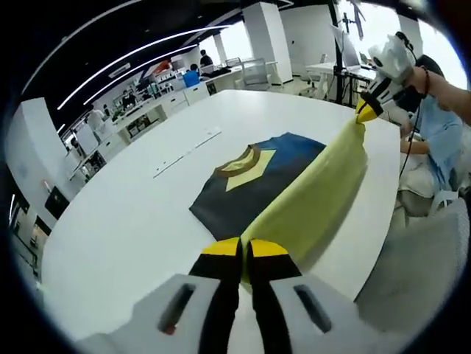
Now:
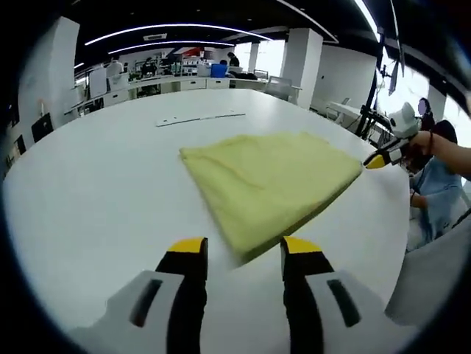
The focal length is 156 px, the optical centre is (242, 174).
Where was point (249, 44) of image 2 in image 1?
[211, 38]
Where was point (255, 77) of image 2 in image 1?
[229, 69]
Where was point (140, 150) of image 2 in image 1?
[150, 206]
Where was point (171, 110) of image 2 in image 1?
[160, 152]
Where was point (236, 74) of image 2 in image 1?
[210, 75]
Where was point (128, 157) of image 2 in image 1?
[144, 215]
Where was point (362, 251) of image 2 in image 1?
[327, 246]
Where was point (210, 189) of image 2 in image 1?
[204, 226]
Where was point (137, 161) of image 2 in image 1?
[151, 217]
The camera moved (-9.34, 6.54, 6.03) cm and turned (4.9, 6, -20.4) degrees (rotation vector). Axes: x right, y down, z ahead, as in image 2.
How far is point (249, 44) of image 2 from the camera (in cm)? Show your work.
Match in image 1: (211, 38)
Lens distortion: too large to triangulate
Depth ≈ 487.0 cm
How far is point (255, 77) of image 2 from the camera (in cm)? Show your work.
Match in image 1: (229, 69)
Lens distortion: too large to triangulate
Depth ≈ 246.9 cm
